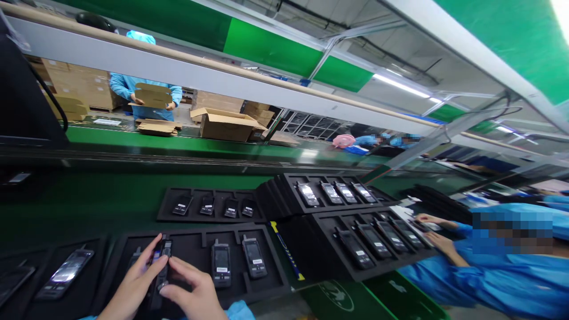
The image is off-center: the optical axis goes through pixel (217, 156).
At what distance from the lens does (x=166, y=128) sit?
1.345 meters

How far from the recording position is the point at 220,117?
1.207m

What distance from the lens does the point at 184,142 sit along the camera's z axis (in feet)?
4.300

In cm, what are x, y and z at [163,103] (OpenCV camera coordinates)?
(-48.5, -62.1, 125.4)

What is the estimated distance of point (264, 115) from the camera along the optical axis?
3.678 meters

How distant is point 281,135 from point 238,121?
734 millimetres

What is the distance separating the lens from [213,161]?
3.477ft

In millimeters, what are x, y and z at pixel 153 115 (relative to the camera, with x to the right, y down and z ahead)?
(-667, -553, 1437)

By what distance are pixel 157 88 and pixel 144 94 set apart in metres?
0.130

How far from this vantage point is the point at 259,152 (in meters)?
1.677

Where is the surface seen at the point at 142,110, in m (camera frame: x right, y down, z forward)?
(-0.748, -0.601, 1.390)

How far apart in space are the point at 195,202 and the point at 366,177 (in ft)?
2.995

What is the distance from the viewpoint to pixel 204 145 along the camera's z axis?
1296mm

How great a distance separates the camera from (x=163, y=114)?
1.526m

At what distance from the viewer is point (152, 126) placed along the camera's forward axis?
129.7cm
